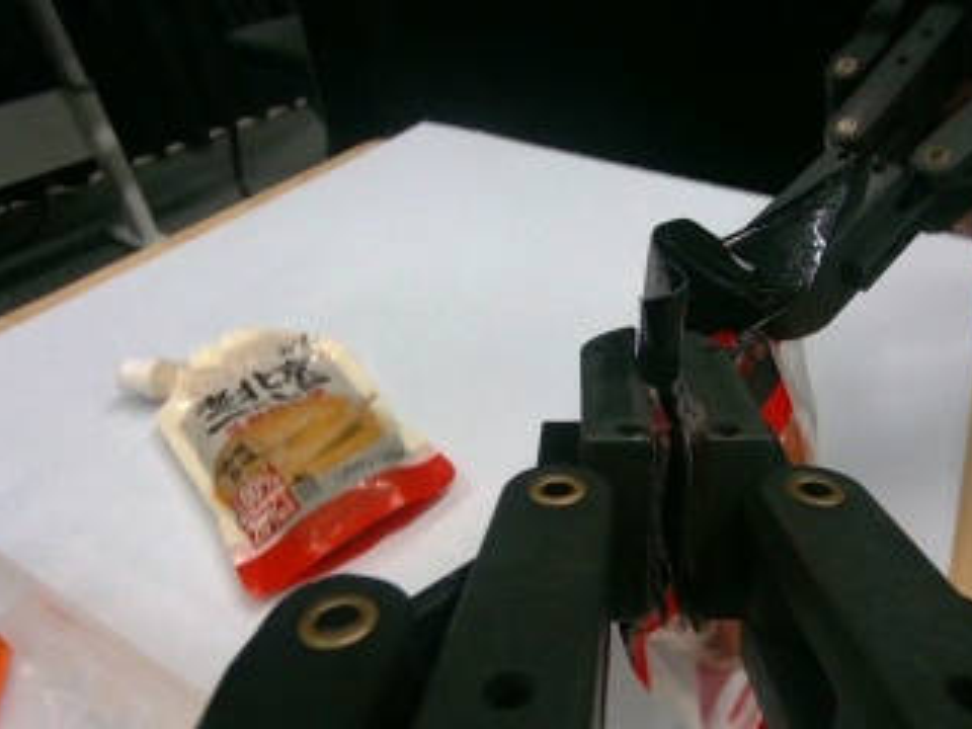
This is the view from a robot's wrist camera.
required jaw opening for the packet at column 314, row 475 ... 8.9cm
